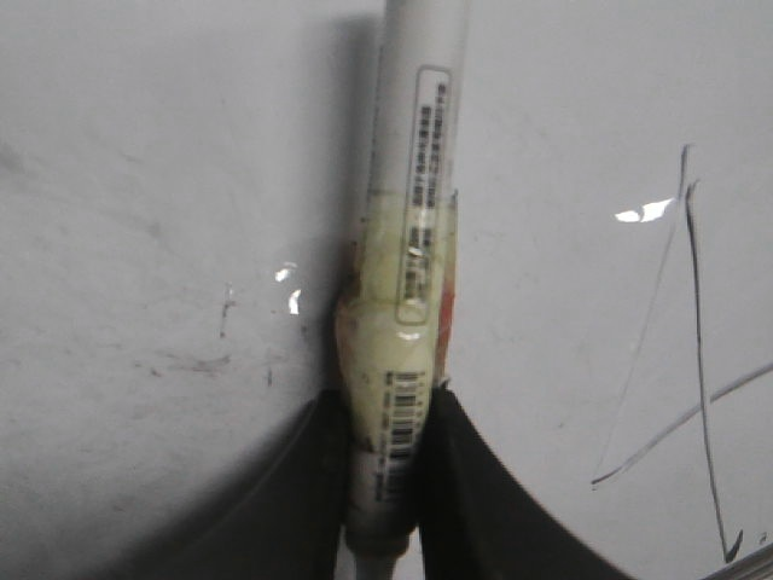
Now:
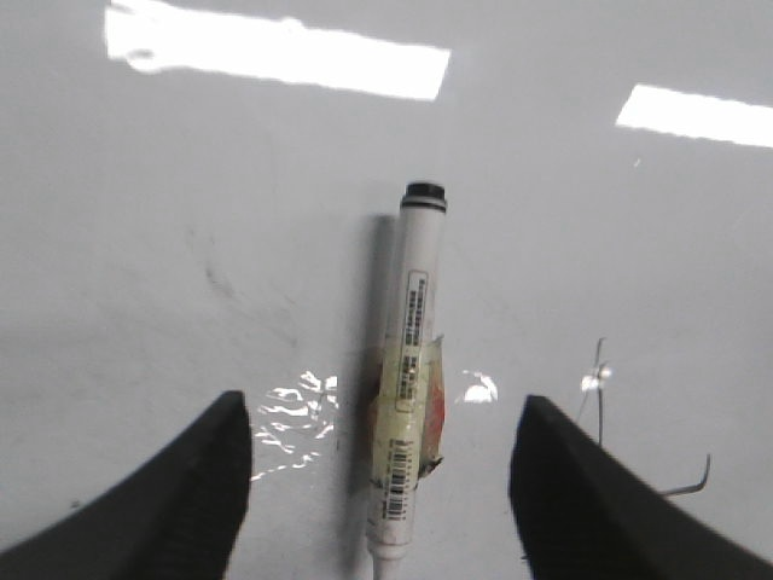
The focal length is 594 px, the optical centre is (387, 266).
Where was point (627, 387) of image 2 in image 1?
[731, 214]
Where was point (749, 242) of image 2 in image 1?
out of view
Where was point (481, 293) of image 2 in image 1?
[479, 99]
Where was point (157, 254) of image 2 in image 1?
out of view
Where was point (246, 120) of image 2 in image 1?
out of view
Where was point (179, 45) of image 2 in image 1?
out of view
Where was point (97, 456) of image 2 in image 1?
out of view
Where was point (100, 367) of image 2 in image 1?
out of view
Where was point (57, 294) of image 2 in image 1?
out of view
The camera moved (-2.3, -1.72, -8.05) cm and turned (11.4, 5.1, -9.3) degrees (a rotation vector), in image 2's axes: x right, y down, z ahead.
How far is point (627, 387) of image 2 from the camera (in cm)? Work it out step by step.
Same point in image 1: (731, 214)
Lens distortion: small
Corrected for the turn = (731, 214) rotated by (-11.4, -5.1, 9.3) degrees = (661, 382)
Disparity in x = 661 - 627 = 34 px
Pixels from centre = 661 - 387 = 274 px
Depth = (focal length * move right - pixels from centre * move ahead) / disparity = (594 * (-2.3) - 274 * (-8.05)) / 34 = (-1366.2 - (-2205.7)) / 34 = 839.5 / 34 = 24.7 cm
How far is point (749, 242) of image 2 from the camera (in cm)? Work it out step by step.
Same point in image 1: out of view, so can't triangulate
Depth ~ 28.2 cm
